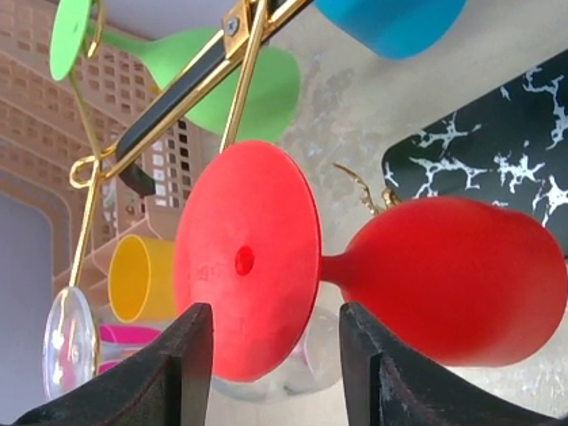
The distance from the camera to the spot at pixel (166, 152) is 702 mm.
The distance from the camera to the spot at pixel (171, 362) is 97 mm.
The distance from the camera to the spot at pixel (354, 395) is 111 mm.
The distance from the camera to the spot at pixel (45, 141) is 763 mm.
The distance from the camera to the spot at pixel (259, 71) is 410 mm.
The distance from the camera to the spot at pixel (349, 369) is 121 mm.
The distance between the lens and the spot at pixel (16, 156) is 807 mm.
